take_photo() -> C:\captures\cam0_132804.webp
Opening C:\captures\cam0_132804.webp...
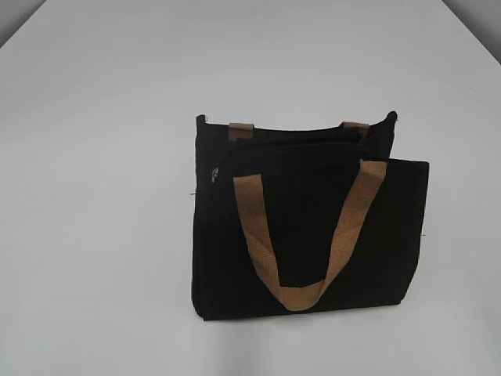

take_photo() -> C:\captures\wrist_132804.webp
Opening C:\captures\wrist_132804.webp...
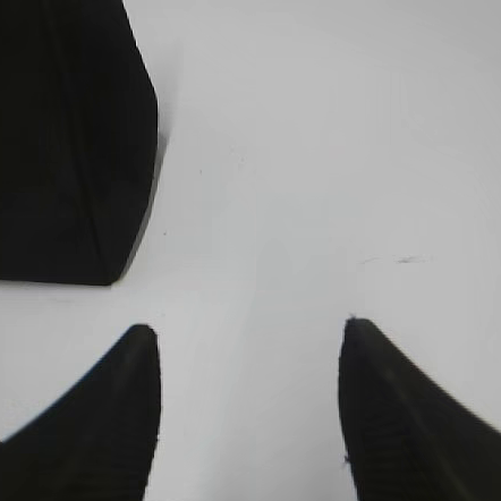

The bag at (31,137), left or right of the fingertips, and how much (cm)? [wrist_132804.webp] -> Left: 11.4 cm
